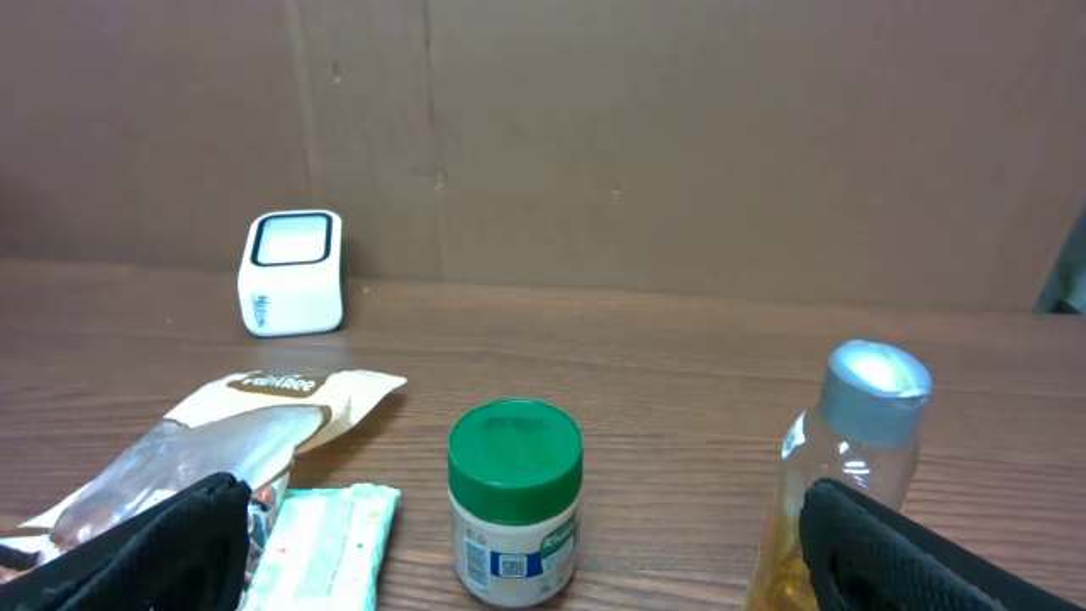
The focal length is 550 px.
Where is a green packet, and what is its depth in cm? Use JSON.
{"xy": [318, 567], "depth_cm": 26.7}
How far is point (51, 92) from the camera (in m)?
0.609
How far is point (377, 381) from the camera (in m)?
0.404
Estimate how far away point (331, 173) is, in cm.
61.0
